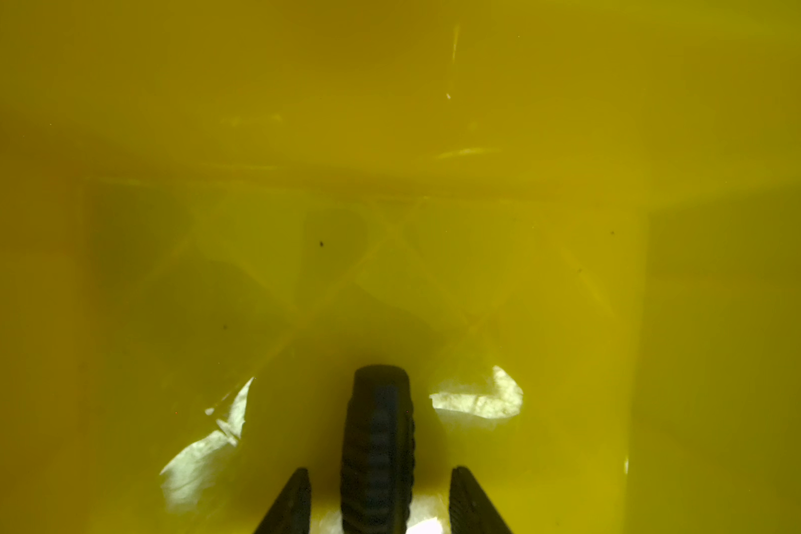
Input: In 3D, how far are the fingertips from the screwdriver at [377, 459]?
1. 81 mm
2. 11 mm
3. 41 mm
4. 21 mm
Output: 4
